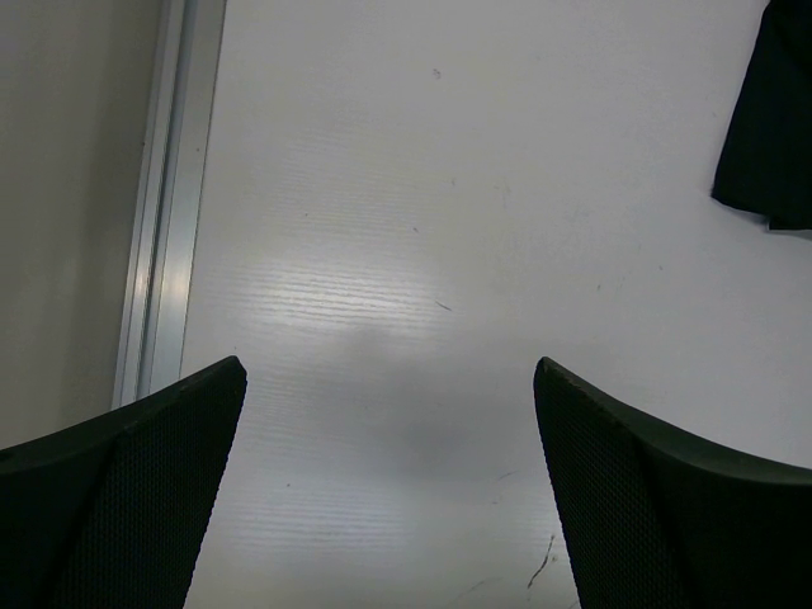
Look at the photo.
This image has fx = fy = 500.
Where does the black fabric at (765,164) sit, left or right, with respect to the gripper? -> Pretty sure it's right.
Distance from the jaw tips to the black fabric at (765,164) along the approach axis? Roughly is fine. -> Approximately 24 centimeters.
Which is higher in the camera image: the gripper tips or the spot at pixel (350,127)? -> In the camera image, the spot at pixel (350,127) appears higher than the gripper tips.
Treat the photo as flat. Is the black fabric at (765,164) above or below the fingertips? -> In the photo, the black fabric at (765,164) is above the fingertips.
